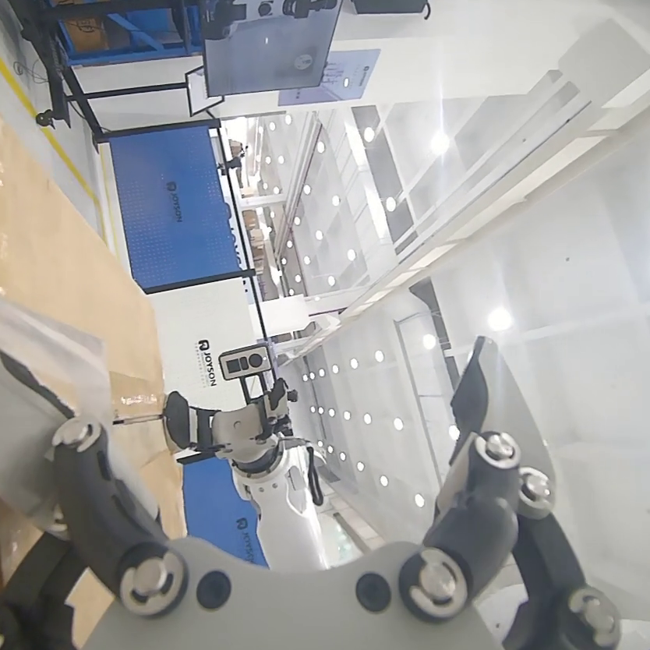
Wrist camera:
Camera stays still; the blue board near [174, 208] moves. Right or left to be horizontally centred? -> right
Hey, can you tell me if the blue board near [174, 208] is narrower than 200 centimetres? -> yes
